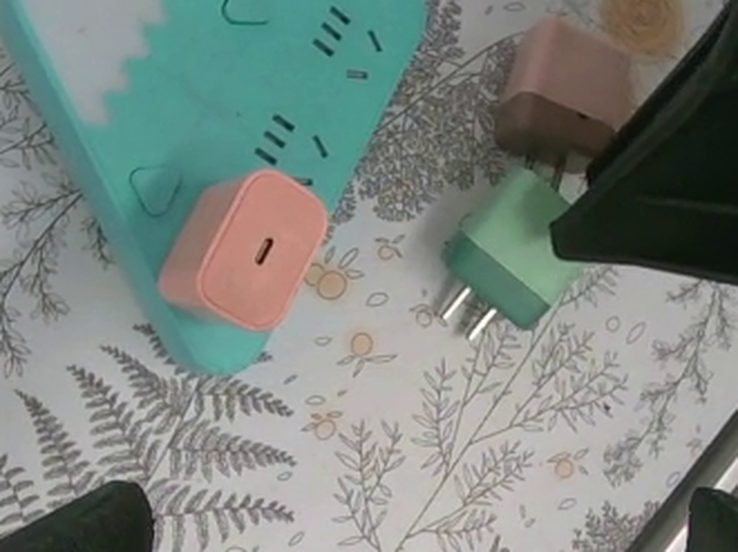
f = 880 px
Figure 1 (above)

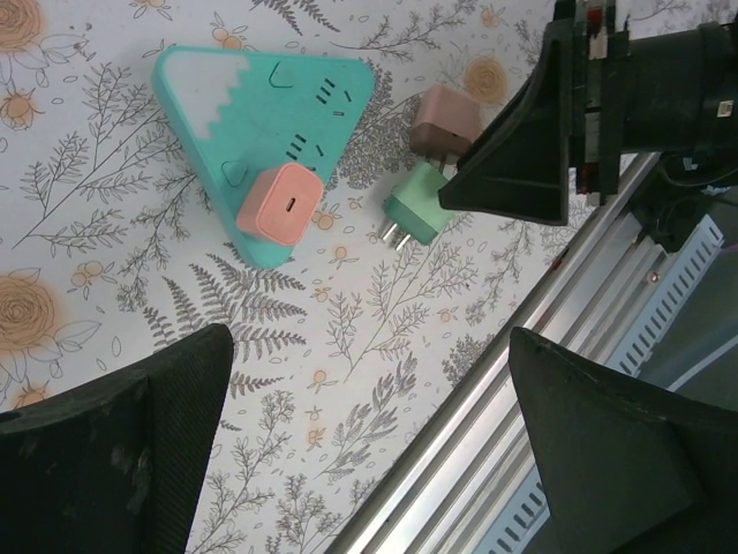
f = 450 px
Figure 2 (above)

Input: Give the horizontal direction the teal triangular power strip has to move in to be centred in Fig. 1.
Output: Right.
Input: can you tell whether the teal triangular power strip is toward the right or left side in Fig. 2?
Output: Left.
